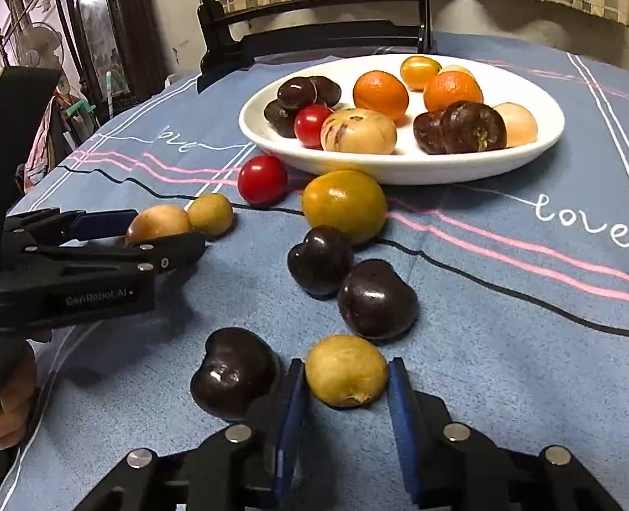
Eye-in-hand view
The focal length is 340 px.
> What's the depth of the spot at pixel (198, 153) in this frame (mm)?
approx. 292 millimeters
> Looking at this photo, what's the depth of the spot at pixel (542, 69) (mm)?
approx. 313 millimeters
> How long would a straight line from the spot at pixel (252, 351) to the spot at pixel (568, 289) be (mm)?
approx. 142 millimeters
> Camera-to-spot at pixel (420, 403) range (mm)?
approx. 86 millimeters
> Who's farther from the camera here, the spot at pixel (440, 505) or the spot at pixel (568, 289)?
the spot at pixel (568, 289)
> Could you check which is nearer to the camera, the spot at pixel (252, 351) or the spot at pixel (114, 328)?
the spot at pixel (252, 351)
